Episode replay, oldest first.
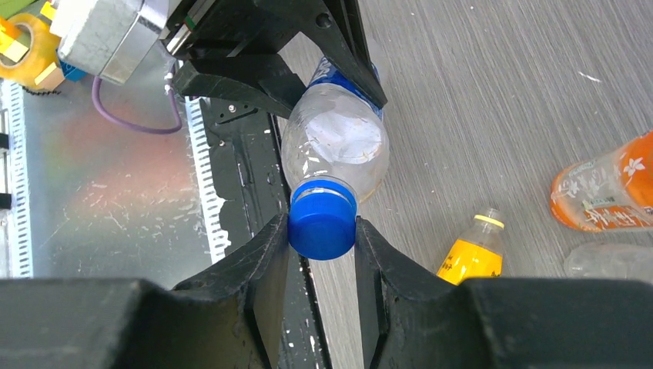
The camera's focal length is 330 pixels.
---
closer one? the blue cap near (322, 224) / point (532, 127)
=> Pretty sure it's the blue cap near (322, 224).
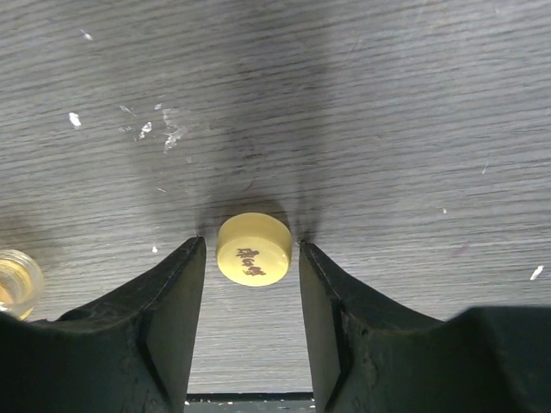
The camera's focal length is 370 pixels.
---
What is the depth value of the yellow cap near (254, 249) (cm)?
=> Roughly 14 cm.
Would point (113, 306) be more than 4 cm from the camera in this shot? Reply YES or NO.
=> YES.
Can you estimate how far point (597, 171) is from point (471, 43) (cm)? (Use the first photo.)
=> Looks like 23 cm.
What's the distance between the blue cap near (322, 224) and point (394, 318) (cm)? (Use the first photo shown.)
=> Looks like 7 cm.
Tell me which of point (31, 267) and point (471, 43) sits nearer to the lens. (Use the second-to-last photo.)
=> It looks like point (471, 43) is nearer.
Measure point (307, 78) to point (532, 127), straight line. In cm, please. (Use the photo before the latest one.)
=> ~29 cm
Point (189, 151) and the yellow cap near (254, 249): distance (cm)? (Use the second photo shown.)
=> roughly 4 cm
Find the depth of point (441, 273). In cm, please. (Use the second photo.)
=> Depth: 16 cm.
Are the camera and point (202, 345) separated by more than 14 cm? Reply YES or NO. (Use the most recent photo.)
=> YES.
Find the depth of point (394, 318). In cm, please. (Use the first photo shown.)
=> Close to 6 cm.
